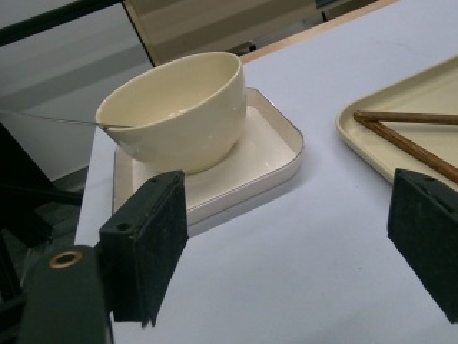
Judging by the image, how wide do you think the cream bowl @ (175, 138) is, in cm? 9.8
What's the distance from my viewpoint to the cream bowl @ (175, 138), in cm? 21.0
